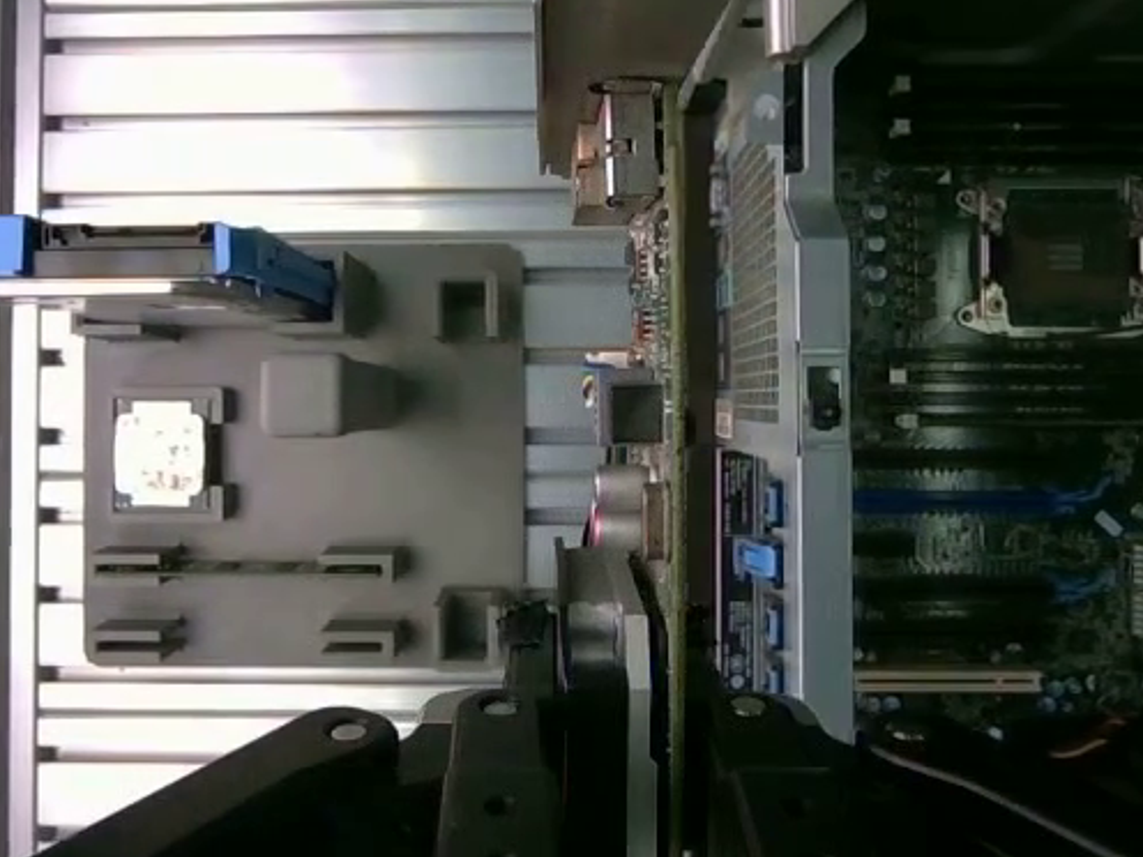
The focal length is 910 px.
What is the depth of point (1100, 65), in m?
0.429
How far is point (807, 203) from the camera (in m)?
0.296
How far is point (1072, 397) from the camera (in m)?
0.427
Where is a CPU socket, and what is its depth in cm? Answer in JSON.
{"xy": [1061, 245], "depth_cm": 42.9}
